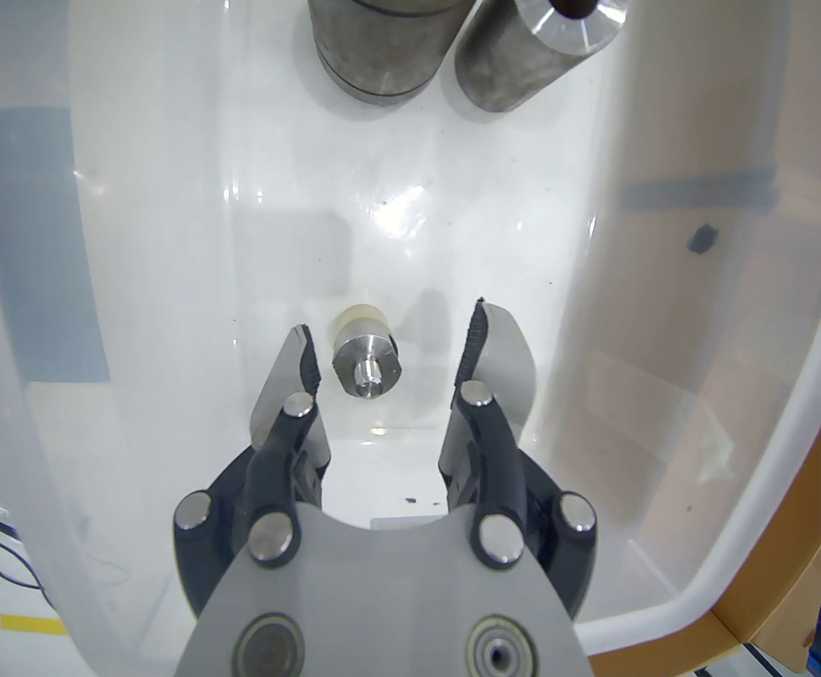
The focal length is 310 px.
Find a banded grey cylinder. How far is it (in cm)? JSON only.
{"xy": [385, 52], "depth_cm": 8.6}
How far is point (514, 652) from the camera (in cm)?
4.4
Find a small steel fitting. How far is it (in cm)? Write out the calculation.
Pixel: (365, 361)
Endpoints: (332, 365), (394, 340)
Size in the image = √((394 - 332)² + (365 - 340)²) = 67 px
Physical size ≈ 2.4 cm
Depth = focal length · physical size / size in the image = 310 · 2.4 / 67 = 11.1 cm
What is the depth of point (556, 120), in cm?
13.4
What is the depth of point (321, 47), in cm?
10.2
